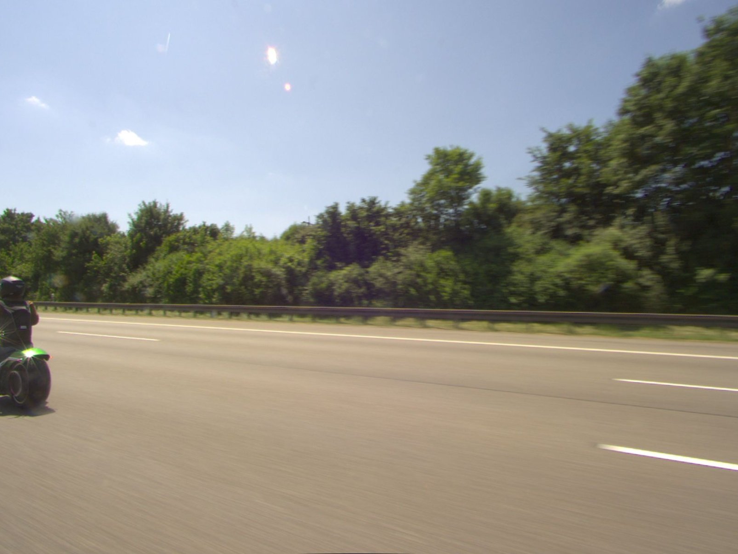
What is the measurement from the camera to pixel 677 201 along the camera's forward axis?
19.0 meters

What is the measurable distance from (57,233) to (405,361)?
4842 centimetres

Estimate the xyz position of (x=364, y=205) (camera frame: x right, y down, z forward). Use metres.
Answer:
(-0.30, -4.52, 29.85)

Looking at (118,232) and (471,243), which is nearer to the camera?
(471,243)

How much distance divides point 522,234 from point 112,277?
3328 cm

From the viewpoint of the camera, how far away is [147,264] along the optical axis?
3828cm

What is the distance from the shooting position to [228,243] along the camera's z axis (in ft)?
109

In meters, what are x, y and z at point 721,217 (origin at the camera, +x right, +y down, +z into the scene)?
(13.67, -2.22, 18.11)

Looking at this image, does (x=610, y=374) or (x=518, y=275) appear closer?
(x=610, y=374)

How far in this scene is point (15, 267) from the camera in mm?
46996

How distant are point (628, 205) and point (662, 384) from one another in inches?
696

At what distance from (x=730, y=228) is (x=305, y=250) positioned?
2325 cm

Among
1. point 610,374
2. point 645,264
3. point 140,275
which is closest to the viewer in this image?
point 610,374

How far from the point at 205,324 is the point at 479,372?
13.9 meters

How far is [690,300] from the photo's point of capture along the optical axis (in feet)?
60.7

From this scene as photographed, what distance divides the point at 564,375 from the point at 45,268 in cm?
5394

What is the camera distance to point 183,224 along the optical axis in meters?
41.9

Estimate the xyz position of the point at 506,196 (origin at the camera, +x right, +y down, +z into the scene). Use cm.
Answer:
(815, -456, 2725)

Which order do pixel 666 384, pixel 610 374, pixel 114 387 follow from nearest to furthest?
1. pixel 114 387
2. pixel 666 384
3. pixel 610 374

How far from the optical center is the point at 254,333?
1537cm

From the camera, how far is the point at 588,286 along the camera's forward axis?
19585mm

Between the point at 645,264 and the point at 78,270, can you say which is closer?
the point at 645,264

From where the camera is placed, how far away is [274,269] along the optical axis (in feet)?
93.2
